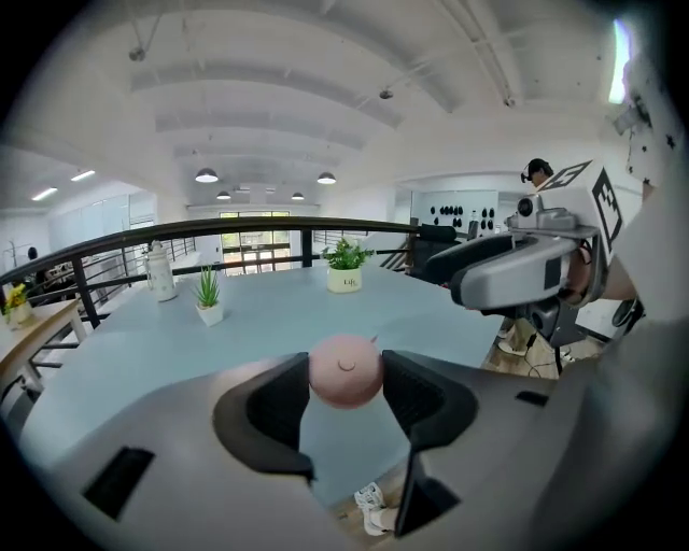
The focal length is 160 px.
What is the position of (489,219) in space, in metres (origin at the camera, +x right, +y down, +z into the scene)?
(4.017, -1.594, 3.546)

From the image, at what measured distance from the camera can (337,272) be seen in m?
0.521

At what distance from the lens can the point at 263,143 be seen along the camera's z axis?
137.77 inches

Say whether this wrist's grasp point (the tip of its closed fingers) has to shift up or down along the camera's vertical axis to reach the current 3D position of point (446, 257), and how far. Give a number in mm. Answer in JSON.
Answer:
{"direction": "up", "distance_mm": 68}

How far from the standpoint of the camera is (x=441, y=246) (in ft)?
4.454

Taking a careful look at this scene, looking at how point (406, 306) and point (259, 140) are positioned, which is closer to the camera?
point (406, 306)

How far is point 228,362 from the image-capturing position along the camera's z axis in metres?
0.220

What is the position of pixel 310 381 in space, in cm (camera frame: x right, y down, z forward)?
(-2.1, 6.3, 8.6)

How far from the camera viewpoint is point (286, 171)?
16.551 ft

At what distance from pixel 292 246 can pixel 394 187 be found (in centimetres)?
407.2

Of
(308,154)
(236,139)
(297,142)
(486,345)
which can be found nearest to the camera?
(486,345)

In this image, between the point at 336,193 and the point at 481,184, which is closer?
the point at 481,184

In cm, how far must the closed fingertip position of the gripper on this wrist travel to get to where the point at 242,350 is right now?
25.5

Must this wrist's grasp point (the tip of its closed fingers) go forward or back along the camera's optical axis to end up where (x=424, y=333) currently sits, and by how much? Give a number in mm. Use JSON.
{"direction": "forward", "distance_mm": 218}

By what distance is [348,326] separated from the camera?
35.2 cm

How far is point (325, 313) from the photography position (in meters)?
0.402

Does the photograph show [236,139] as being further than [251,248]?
No

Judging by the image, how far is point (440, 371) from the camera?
2.36 inches

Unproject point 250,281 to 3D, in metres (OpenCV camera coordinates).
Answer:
(-0.381, 0.022, 0.597)

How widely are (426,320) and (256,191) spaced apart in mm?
6731

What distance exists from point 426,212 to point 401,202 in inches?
37.28

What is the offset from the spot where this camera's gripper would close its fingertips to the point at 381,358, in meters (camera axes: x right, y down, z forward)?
(0.015, -0.001, -0.015)

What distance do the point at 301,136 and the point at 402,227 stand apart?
4.371 metres

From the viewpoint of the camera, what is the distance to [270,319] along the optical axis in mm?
359

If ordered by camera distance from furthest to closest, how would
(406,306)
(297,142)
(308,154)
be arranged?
(308,154) → (297,142) → (406,306)

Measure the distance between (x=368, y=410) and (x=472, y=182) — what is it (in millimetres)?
5467

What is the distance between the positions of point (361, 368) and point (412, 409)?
0.118ft
